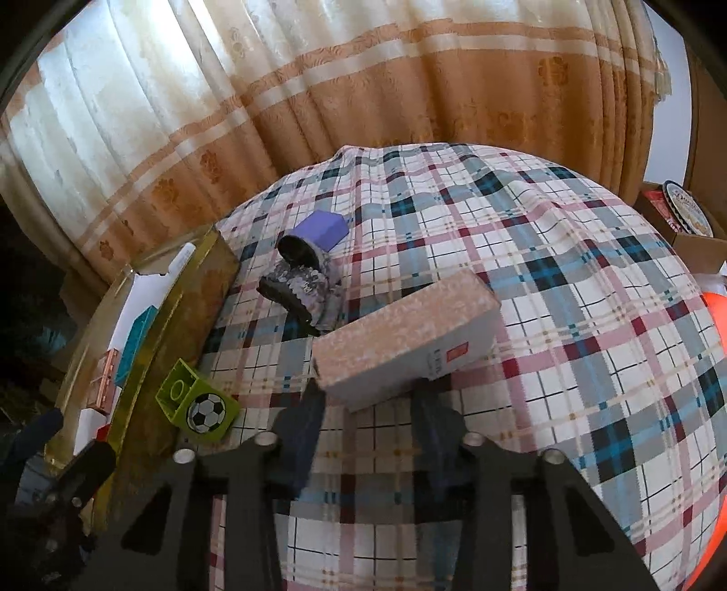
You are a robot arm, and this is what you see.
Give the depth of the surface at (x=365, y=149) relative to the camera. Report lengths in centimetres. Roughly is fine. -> That's 33 centimeters.
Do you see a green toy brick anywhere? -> Yes
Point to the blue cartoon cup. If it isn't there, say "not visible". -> not visible
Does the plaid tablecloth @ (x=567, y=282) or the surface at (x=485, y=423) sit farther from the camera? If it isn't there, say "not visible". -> The plaid tablecloth @ (x=567, y=282), it's more distant.
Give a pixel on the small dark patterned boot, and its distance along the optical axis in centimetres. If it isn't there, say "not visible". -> (x=301, y=290), 16 centimeters
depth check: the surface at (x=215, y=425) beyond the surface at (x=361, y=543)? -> Yes
